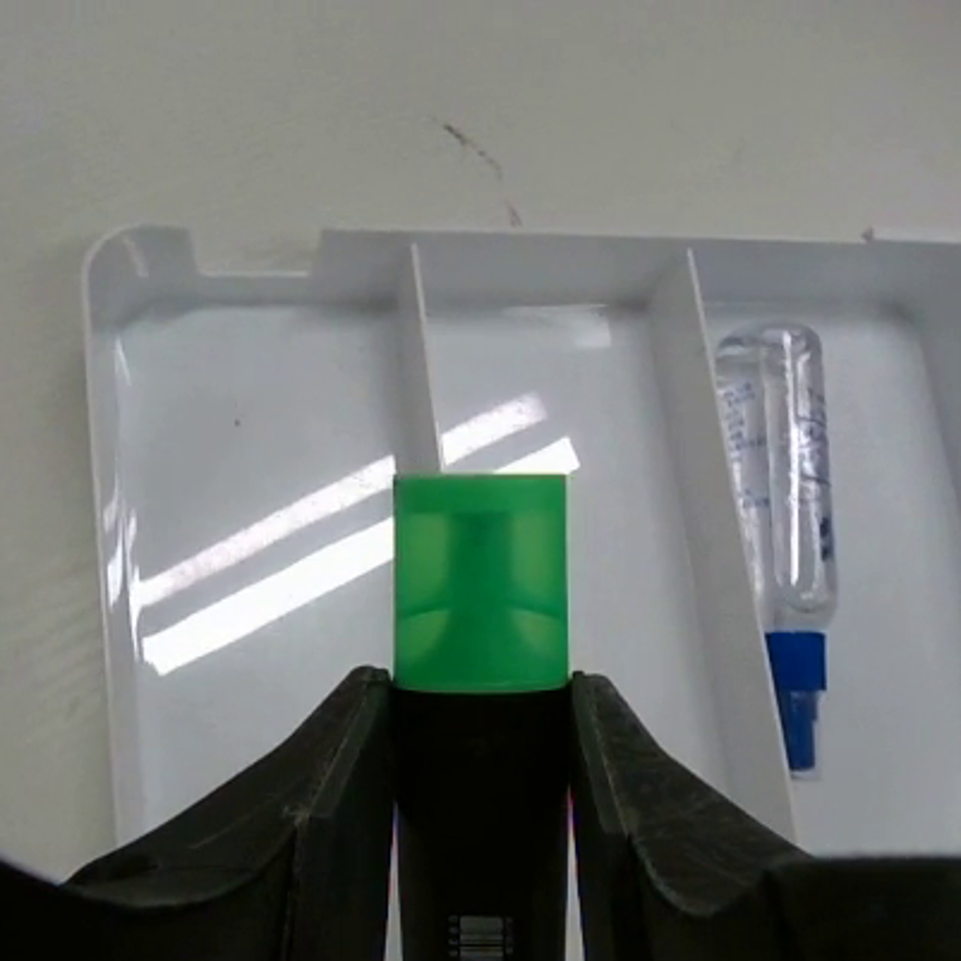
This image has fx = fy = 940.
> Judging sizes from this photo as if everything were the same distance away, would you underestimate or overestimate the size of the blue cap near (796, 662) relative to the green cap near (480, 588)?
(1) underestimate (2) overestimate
(1)
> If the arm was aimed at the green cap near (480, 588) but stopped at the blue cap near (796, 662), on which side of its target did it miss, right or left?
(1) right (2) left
(1)
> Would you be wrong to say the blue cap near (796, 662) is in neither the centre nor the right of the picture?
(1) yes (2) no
(1)
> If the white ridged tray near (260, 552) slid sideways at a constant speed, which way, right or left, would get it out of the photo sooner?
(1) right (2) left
(2)
